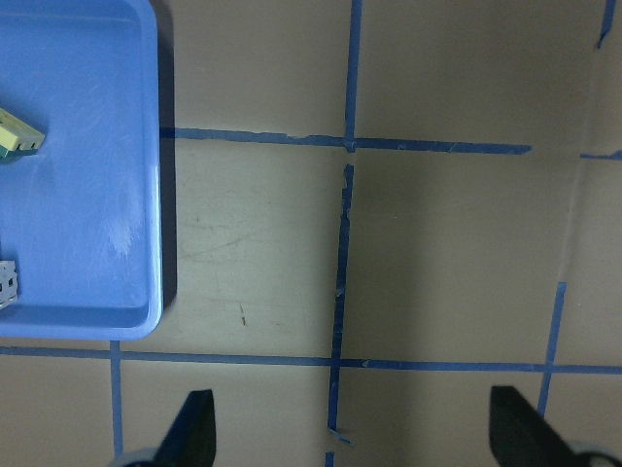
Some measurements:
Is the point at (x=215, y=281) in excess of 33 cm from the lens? yes
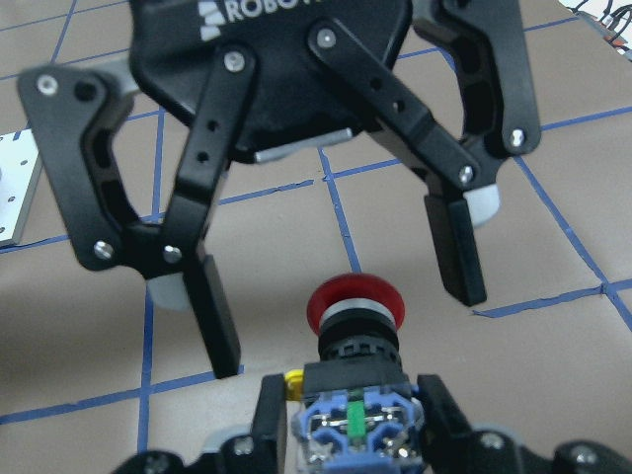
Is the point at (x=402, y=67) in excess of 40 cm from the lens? yes
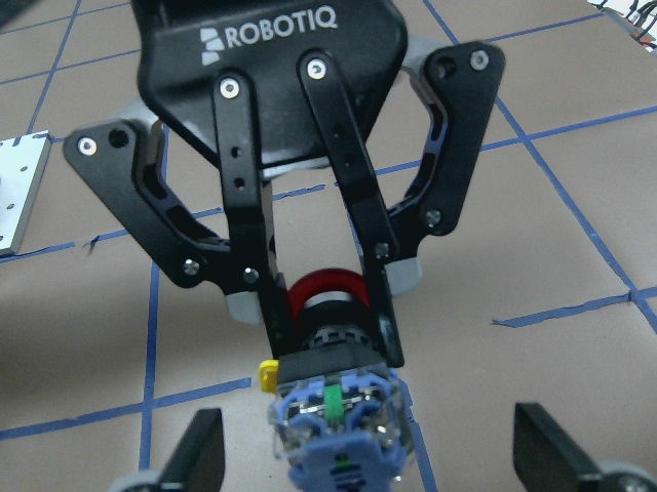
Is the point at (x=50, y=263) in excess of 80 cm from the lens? no
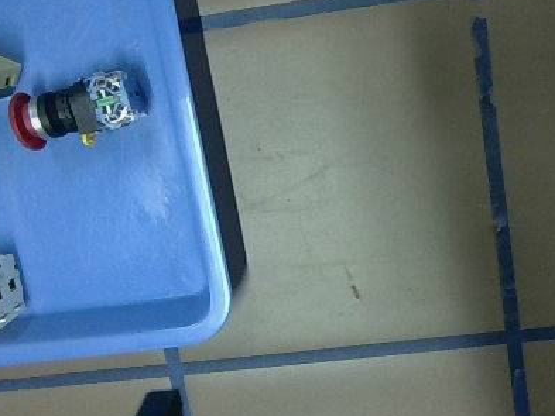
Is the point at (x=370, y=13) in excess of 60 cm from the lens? no
